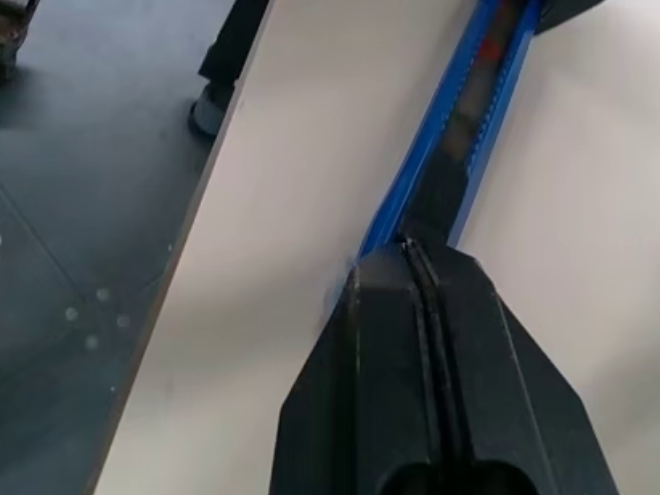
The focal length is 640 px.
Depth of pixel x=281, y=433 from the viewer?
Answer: 6.5cm
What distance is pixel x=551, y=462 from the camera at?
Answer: 6.0cm
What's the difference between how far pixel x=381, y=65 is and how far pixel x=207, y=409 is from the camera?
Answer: 3.1cm
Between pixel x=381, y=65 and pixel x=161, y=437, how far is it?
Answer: 8.0cm
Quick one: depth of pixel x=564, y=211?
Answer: 13.1cm
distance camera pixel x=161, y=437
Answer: 9.3cm
